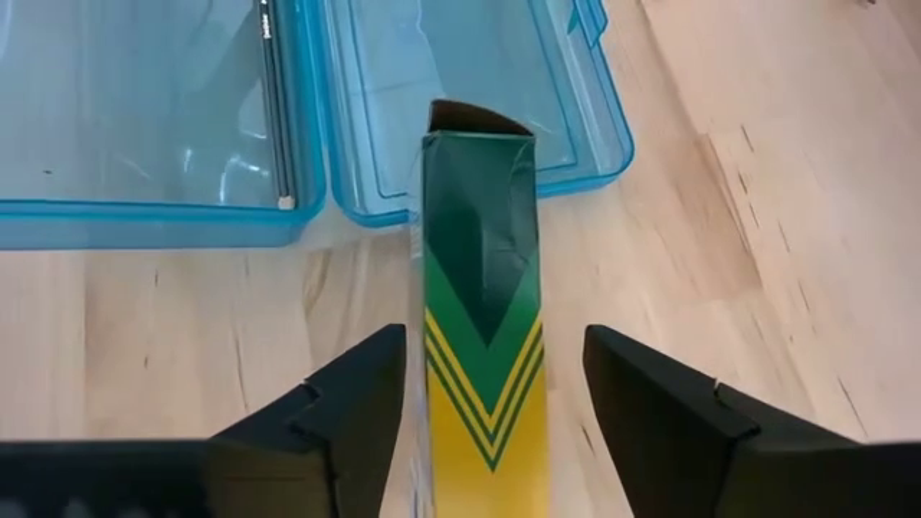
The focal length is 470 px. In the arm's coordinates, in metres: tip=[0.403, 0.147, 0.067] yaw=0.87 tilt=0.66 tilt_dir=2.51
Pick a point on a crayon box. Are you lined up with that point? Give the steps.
Crayon box: at (484, 310)
Going straight down, the gripper lands at: (501, 340)
Gap right in the image ≈ -0.004 m
Gap up in the image ≈ 0.005 m
Image right, in the arm's axes = (cos(yaw), sin(yaw)) = (cos(0.87), sin(0.87)) = (0.645, 0.764)
Image up, in the arm's axes = (-sin(yaw), cos(yaw)) = (-0.764, 0.645)
Move = gap right · image right + gap up · image up = -0.004 · (0.645, 0.764) + 0.005 · (-0.764, 0.645) = (-0.006, 0.000) m
Target = tip + move = (0.403, 0.147) + (-0.006, 0.000) = (0.397, 0.147) m
Distance to move = √((-0.006)² + 0.000²) = 0.006 m
Lined up (within 0.02 m)? 0.006 < 0.02, so yes
